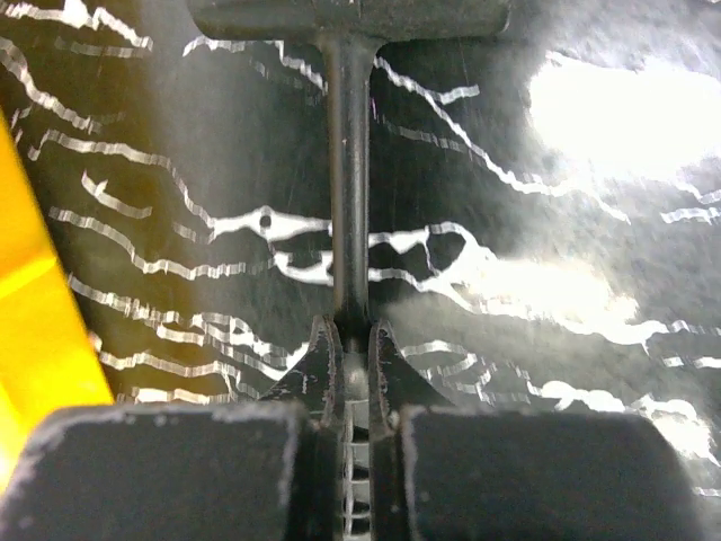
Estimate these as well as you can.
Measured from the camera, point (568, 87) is 4 inches away.
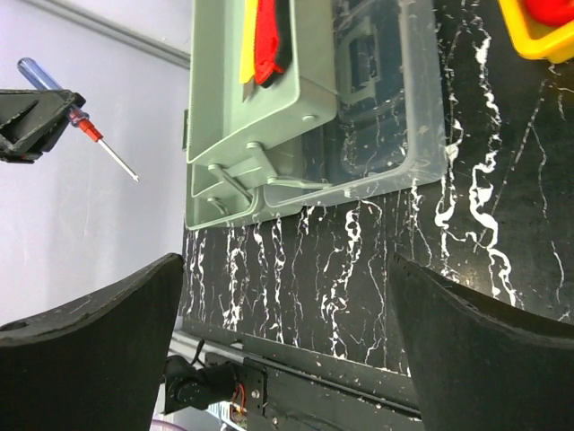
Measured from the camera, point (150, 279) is 4 inches away.
